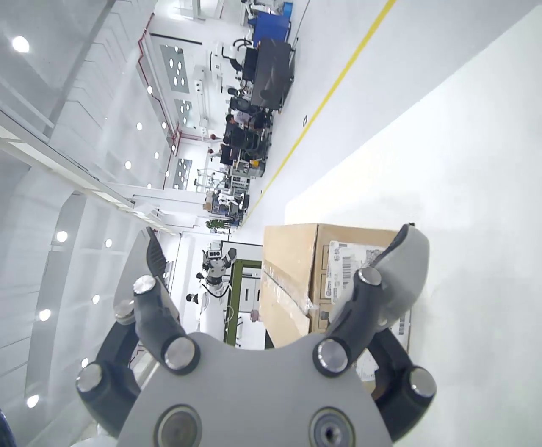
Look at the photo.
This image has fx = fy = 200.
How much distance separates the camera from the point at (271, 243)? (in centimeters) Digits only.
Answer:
48.2
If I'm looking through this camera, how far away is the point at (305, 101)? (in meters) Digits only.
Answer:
2.680
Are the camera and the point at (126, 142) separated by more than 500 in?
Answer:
No
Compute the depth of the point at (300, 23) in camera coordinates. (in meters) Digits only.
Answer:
3.297
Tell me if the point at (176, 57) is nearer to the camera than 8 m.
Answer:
Yes
